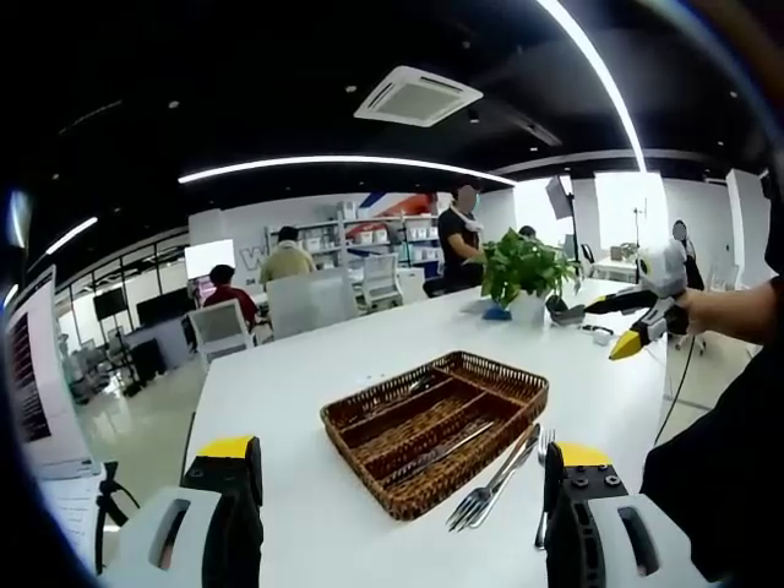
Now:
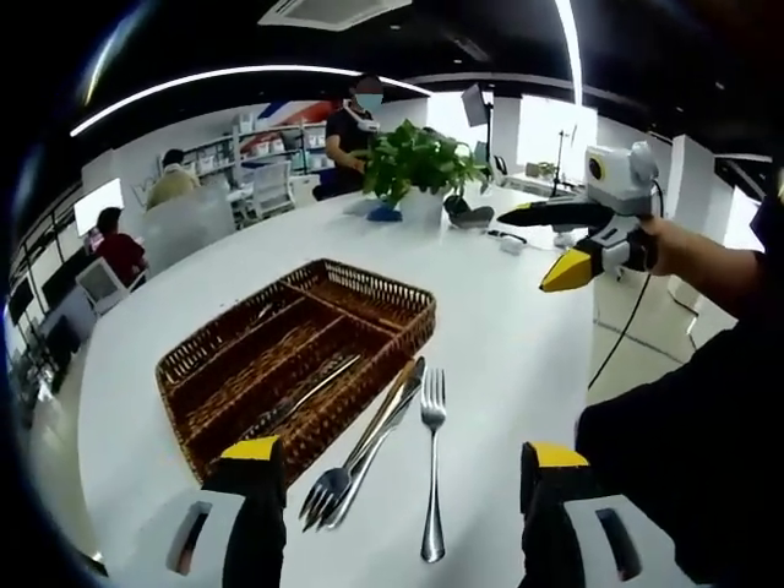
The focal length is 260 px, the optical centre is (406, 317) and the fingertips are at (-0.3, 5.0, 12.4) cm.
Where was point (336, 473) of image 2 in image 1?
[482, 490]
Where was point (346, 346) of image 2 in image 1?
[485, 414]
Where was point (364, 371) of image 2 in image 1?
[500, 431]
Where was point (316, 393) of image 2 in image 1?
[465, 443]
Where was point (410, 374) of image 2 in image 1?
[531, 434]
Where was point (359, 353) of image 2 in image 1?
[493, 420]
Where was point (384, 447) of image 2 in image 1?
[514, 477]
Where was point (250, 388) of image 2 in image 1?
[415, 437]
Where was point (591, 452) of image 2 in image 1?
[652, 486]
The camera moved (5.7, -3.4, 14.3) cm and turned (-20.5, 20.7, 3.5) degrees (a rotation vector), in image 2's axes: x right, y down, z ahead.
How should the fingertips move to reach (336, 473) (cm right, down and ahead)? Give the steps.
In image 1: (482, 490)
Lens distortion: too large to triangulate
Depth ≈ 19.1 cm
Right of the camera ≈ -6.1 cm
Down from the camera ≈ 13.6 cm
Offset = (right, down, depth) − fingertips = (-6.1, 13.6, 19.1) − (-0.3, 5.0, 12.4) = (-5.8, 8.6, 6.7) cm
Would the fingertips close on that exact spot? no
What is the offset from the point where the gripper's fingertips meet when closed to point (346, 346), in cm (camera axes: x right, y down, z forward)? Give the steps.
In image 1: (485, 414)
Lens distortion: too large to triangulate
Depth ≈ 32.8 cm
Right of the camera ≈ -7.8 cm
Down from the camera ≈ 3.7 cm
Offset = (right, down, depth) − fingertips = (-7.8, 3.7, 32.8) − (-0.3, 5.0, 12.4) = (-7.5, -1.3, 20.4) cm
Would the fingertips close on that exact spot? no
